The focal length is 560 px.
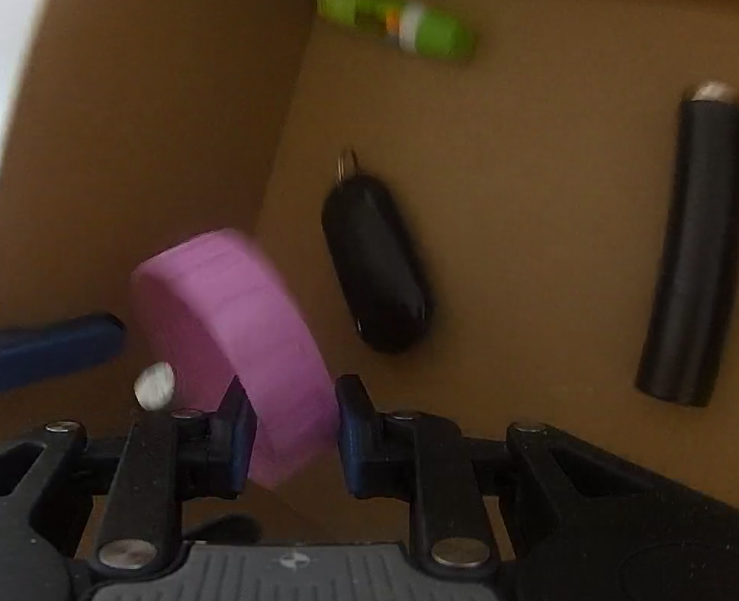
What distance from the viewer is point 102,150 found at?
0.514 ft

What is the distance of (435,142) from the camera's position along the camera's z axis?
17.7 cm

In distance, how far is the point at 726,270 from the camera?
122 millimetres

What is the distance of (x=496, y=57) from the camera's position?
0.16 metres

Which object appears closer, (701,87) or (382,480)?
(382,480)

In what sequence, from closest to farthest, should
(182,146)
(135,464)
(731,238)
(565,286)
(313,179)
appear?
(135,464)
(731,238)
(565,286)
(182,146)
(313,179)

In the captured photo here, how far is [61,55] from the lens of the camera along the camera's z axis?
135 mm

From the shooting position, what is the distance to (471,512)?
2.80 inches

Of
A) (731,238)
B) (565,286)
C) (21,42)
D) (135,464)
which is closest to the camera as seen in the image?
(135,464)

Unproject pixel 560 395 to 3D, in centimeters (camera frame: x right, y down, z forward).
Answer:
(5.4, 2.7, 15.5)

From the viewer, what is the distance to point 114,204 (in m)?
0.17

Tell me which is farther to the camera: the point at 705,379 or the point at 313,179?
the point at 313,179

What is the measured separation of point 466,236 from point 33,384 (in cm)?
14.6

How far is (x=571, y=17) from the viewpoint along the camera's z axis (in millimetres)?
146

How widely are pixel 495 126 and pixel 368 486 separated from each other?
116 mm

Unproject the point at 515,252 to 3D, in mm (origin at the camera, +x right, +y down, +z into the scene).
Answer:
(43, -13, 163)

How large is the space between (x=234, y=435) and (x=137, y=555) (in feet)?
0.14

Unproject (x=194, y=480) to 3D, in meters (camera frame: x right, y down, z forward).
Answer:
(-0.029, 0.031, 0.090)

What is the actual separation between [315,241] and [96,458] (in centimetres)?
13.5

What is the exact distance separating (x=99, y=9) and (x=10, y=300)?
0.09 m

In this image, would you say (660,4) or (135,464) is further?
(660,4)

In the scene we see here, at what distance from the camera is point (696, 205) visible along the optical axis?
4.83 inches

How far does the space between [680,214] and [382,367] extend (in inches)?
4.15
